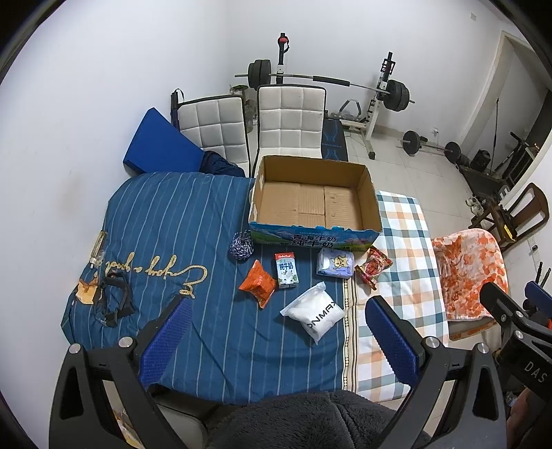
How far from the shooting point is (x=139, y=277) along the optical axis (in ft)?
1.64

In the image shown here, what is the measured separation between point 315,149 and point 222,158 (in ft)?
1.95

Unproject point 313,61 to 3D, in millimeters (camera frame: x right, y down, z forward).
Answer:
(349, -1662, 1514)

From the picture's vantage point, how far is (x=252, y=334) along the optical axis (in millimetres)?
456

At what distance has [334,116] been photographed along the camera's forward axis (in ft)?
6.55

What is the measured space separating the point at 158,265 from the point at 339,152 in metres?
1.64

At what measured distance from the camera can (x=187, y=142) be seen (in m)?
0.92

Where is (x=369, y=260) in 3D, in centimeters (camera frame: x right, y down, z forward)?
(24.9, 6.8, 53.5)

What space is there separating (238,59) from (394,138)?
80.08 inches

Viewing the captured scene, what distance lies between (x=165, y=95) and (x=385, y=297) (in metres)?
1.22

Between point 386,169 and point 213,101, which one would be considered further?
point 386,169

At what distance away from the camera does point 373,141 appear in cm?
208.9

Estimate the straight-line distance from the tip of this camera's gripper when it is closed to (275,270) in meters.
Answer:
0.41

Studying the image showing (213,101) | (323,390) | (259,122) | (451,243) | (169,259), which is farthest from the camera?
(259,122)

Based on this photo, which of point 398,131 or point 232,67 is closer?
point 232,67

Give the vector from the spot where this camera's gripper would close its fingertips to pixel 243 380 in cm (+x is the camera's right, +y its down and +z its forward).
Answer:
(-7.5, 29.1, 26.3)

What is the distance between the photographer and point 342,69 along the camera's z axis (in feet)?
5.08

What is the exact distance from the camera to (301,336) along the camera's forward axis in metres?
0.46

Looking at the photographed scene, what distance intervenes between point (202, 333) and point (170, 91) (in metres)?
1.08

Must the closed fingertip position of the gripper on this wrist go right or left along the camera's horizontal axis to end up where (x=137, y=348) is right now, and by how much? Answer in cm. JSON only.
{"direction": "left", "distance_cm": 5.6}

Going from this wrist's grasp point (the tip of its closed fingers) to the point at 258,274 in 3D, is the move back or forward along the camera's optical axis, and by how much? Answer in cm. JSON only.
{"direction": "forward", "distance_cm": 35.5}

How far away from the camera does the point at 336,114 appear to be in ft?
6.54

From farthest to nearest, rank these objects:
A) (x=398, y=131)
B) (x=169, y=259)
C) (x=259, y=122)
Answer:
(x=398, y=131), (x=259, y=122), (x=169, y=259)

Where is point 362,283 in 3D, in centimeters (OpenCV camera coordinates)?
(22.6, 12.6, 52.3)

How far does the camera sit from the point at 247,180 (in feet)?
2.29

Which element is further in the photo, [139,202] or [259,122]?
[259,122]

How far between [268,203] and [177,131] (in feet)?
2.05
